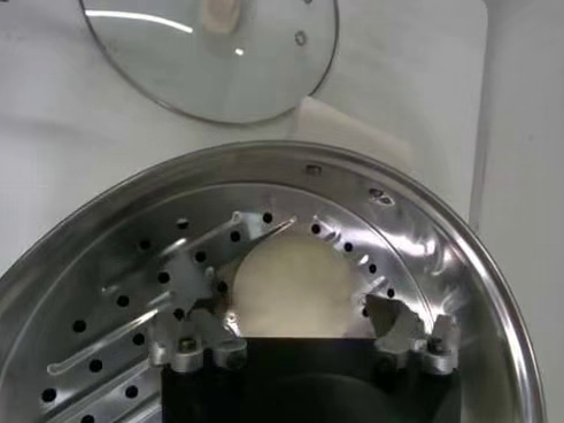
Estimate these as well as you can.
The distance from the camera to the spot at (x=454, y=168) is 50 cm.
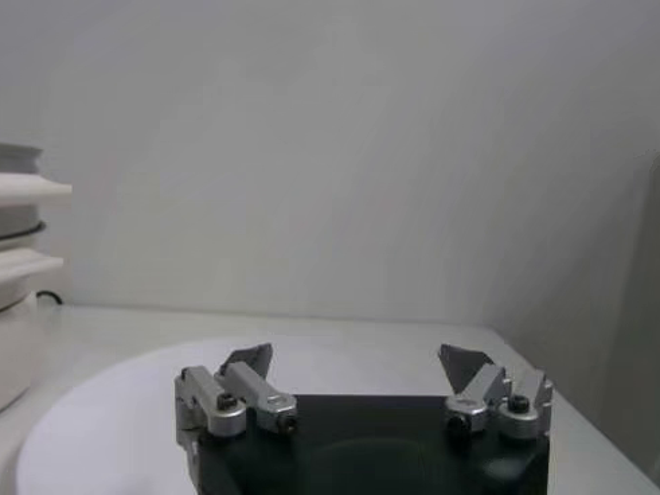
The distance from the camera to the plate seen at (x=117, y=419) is 34 cm.
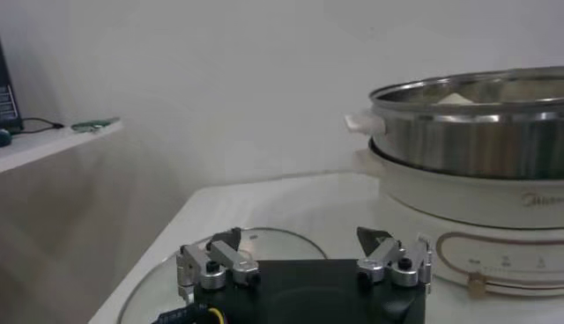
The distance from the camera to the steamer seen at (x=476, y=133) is 27 cm.
